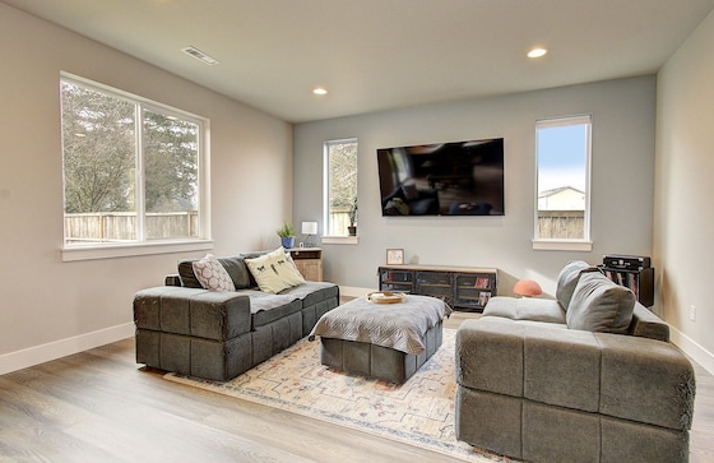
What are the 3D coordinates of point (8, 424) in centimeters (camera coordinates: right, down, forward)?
(-198, 110, 211)

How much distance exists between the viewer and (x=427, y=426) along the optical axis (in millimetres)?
2009

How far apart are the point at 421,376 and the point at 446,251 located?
2.56 meters

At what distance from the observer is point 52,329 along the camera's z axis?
311 cm

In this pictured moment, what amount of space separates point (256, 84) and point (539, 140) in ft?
11.7

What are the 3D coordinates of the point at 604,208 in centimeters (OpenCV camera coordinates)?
(295, -27, 411)

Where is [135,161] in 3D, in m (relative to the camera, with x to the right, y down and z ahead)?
(-2.30, -0.73, 3.82)

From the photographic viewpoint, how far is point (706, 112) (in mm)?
2765

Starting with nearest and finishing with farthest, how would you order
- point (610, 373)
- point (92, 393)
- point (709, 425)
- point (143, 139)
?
point (610, 373)
point (709, 425)
point (92, 393)
point (143, 139)

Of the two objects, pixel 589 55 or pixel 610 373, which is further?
pixel 589 55

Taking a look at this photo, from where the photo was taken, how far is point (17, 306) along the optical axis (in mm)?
2911

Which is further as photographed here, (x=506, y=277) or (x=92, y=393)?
(x=506, y=277)

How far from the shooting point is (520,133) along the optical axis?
176 inches

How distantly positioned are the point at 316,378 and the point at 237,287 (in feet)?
4.44

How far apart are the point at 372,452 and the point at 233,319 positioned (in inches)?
52.9

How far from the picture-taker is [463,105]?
4.80 metres

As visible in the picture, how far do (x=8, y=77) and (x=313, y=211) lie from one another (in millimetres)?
3719

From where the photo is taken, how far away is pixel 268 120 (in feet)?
18.1

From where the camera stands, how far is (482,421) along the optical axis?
1.73 meters

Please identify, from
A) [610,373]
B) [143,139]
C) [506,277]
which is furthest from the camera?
[506,277]

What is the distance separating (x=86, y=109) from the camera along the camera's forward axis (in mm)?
3416

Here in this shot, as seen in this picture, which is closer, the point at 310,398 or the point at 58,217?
the point at 310,398

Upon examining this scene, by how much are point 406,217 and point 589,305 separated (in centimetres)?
346
